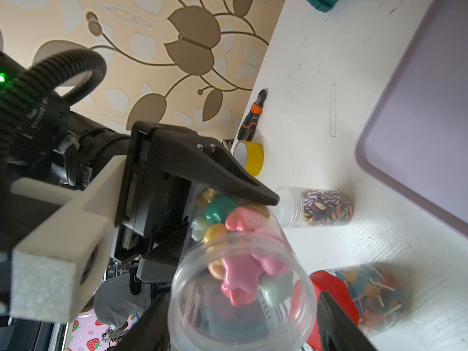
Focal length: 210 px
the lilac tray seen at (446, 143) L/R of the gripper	right
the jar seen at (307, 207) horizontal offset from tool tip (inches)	right: 4
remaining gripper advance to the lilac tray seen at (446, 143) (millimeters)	162
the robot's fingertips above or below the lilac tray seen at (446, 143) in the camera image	below
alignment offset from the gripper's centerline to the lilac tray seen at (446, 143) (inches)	right: 9; up: 1
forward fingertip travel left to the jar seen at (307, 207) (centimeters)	18
